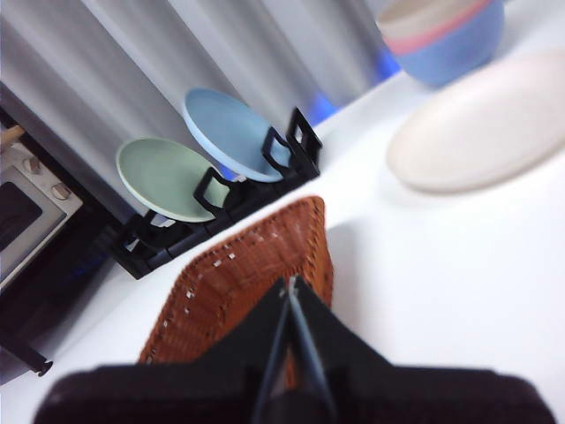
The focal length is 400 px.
How far forward until the jaws are level with the basket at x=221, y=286, in inches? Answer: 11.5 inches
What translation of the gripper, in its own frame, lands the fingertips on the white plate at x=495, y=123, in inches? Answer: Right 8.3 inches / up 0.3 inches / forward 12.3 inches
Gripper needs to go left or right to reach the basket? Answer: Left
